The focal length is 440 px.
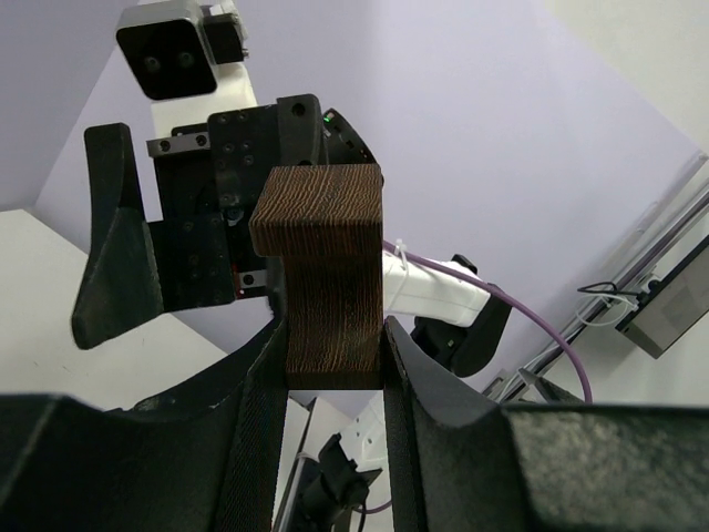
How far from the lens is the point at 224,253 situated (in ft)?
0.761

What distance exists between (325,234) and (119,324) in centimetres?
12.4

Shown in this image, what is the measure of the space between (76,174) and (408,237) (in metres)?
0.678

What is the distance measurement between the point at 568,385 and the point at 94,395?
92.3 cm

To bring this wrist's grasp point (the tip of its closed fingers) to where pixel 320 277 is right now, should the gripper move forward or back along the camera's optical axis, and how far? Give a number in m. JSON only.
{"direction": "back", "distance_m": 0.030}

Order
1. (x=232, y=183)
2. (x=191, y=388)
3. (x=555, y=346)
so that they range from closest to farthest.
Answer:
(x=191, y=388)
(x=232, y=183)
(x=555, y=346)

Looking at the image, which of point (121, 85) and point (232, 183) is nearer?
point (232, 183)

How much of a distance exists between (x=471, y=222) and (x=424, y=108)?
0.240 m

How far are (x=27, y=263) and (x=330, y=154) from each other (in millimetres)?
696

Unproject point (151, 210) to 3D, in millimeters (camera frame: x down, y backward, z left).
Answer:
(-119, -870, 407)

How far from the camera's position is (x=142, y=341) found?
75.6cm

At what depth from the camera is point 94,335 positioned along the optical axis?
0.525 feet

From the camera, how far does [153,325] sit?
0.813 m

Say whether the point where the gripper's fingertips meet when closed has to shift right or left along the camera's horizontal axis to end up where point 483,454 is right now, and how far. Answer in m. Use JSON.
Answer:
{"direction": "right", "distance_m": 0.019}

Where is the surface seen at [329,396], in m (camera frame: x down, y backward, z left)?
(0.279, -0.950, 0.051)

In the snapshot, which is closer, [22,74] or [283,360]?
[283,360]

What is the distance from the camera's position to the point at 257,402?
9.3 centimetres

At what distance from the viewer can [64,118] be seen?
0.799 meters

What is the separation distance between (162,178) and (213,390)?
197 mm

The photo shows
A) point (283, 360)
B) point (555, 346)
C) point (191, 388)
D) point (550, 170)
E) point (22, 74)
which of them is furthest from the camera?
point (555, 346)

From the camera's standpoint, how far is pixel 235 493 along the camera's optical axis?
77 mm

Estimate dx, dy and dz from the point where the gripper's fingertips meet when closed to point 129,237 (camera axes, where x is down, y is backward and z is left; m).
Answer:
(-0.032, -0.049, 0.097)

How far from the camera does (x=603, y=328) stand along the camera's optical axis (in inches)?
37.38

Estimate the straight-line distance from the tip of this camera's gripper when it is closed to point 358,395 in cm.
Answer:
83.4

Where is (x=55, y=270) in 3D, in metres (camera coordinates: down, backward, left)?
(0.004, -0.761, 0.527)

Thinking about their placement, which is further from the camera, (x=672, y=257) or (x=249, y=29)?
(x=672, y=257)

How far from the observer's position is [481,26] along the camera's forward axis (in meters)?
0.780
